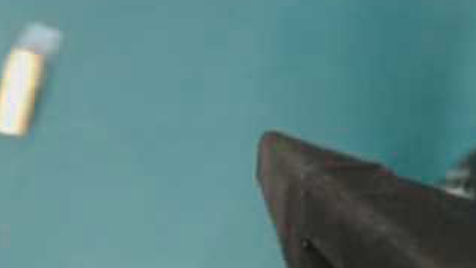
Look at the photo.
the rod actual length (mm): 36
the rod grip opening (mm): 12
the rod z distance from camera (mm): 296
